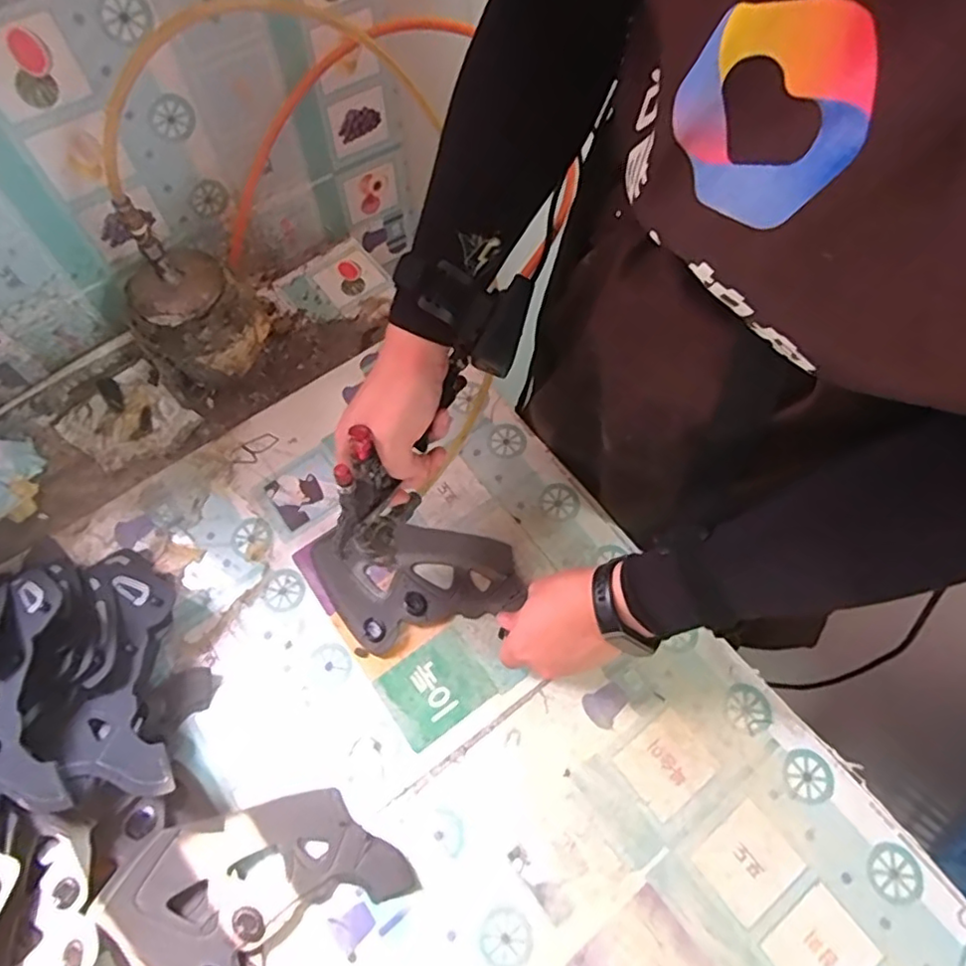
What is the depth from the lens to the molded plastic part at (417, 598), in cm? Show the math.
Edges: (321, 588), (527, 588)
Physical size parallel to the image plane ≈ 18.9 cm
Apparent size = 527 − 321 = 206 px
Focal length ≈ 610 px
Distance = focal length × physical size / apparent size = 610 × 18.9 / 206 = 56.0 cm
